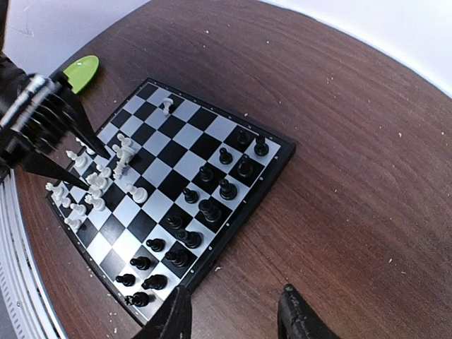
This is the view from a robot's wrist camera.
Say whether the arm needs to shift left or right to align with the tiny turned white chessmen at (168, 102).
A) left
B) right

A

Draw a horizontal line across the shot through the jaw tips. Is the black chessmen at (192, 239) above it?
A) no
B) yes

B

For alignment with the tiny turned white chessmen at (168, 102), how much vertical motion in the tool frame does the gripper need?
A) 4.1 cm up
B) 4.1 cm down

A

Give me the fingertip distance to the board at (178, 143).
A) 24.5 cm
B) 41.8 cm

A

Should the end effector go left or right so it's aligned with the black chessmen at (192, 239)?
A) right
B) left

B

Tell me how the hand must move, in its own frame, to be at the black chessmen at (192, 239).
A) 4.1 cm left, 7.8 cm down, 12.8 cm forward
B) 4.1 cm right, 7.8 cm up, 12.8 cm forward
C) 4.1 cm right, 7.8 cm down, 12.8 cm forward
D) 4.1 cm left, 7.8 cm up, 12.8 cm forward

A

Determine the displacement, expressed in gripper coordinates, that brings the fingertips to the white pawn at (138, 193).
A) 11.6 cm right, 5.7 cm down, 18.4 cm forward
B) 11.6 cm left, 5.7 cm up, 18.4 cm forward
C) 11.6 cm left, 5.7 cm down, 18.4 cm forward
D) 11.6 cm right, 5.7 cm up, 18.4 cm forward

C

